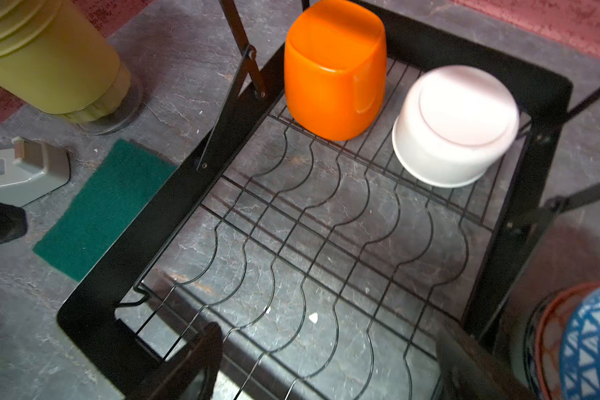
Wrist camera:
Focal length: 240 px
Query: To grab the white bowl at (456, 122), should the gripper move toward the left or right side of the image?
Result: right
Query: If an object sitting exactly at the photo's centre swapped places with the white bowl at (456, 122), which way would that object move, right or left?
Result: right
